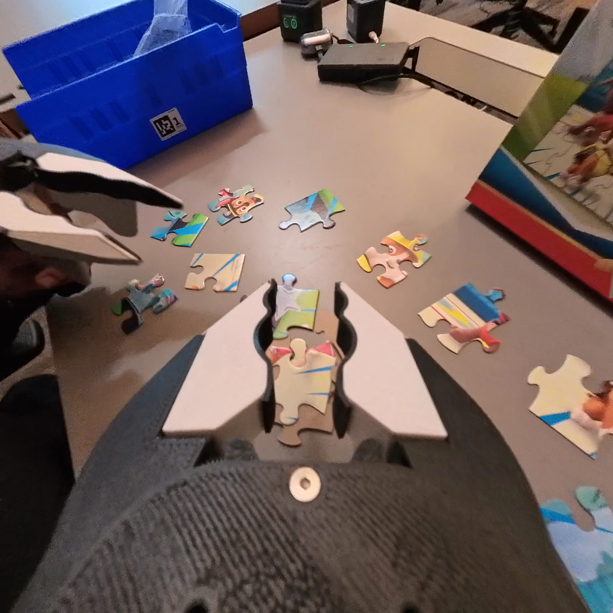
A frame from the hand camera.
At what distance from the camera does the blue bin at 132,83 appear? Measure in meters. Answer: 0.307m
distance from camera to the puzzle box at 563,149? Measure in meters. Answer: 0.193m
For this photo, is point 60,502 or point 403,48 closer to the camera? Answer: Point 60,502
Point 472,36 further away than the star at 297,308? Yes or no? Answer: Yes
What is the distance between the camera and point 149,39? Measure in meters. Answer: 0.282m
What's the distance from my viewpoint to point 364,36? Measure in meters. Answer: 0.461m
